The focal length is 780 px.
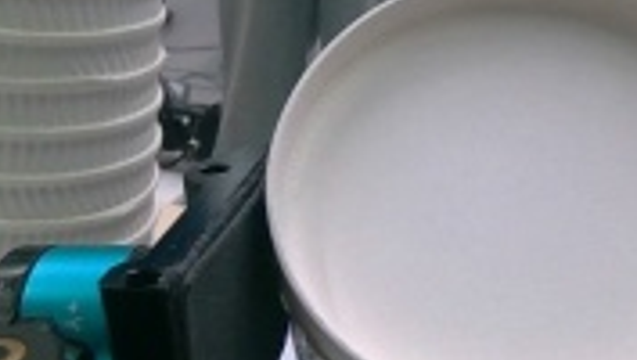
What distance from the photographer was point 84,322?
3.22 inches

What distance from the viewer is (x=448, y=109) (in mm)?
94

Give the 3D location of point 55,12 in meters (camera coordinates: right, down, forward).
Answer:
(-0.072, -0.047, 0.235)

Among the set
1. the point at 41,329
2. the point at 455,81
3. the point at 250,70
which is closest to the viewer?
the point at 41,329

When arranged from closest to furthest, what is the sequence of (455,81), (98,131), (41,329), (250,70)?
(41,329) → (455,81) → (98,131) → (250,70)

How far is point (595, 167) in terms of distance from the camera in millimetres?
87

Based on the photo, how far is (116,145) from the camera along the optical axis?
0.859 ft

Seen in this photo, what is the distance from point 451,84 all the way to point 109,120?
0.180 metres

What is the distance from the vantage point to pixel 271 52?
1.330 meters

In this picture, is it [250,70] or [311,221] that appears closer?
[311,221]

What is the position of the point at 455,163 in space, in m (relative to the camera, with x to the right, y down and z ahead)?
(0.016, -0.002, 0.091)

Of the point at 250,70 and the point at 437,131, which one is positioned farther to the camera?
the point at 250,70

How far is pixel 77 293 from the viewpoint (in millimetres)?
83

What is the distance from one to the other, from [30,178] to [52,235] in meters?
0.020

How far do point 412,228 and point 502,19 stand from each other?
0.030 metres

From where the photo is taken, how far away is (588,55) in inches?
3.74

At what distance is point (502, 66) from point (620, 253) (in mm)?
28

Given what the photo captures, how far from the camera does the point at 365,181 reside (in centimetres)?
9.2

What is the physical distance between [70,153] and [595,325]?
0.665 ft

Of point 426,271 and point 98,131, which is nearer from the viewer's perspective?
point 426,271

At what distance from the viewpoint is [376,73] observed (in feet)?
0.314

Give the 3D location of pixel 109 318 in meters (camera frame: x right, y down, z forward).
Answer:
(-0.019, 0.013, 0.076)
